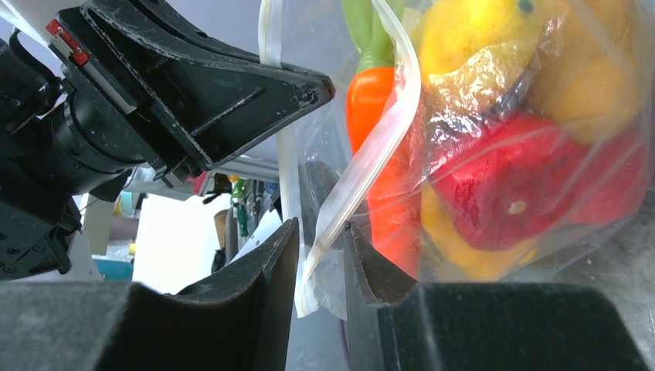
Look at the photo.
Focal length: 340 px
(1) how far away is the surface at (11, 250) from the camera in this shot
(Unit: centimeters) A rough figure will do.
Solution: 22
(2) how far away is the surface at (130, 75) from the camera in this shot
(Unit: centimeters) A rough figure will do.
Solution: 17
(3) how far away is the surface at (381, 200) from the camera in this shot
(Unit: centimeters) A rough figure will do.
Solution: 17
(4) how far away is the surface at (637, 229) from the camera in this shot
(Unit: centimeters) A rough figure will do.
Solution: 22
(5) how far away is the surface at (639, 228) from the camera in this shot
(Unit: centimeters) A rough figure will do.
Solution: 22
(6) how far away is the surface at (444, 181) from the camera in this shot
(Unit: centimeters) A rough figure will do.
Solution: 16
